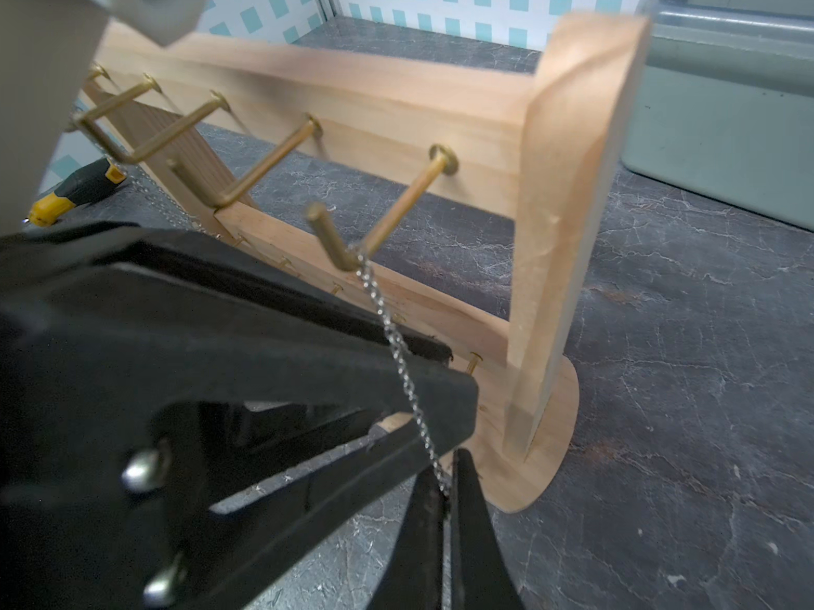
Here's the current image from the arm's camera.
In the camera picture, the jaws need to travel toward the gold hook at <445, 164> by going up.
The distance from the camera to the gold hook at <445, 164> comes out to three inches.
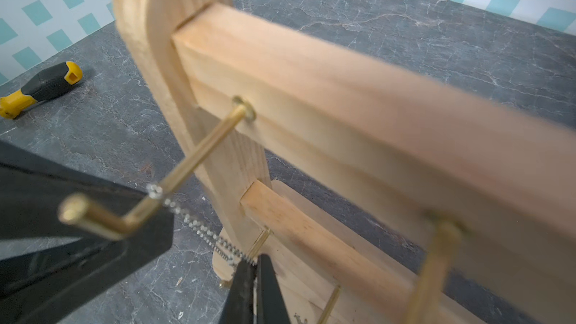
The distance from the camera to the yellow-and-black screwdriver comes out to thirteen inches.
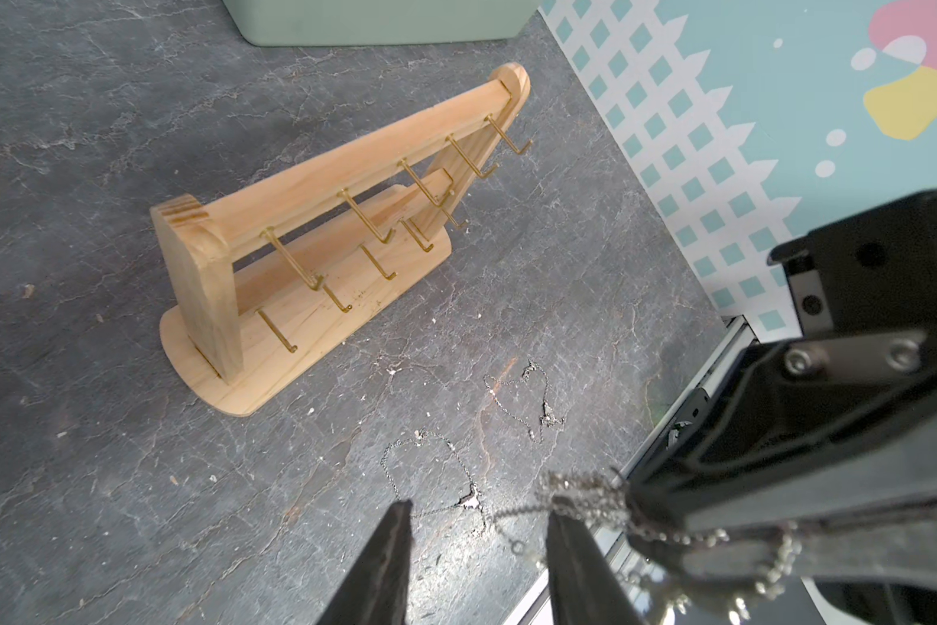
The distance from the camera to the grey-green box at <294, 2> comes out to fourteen inches.
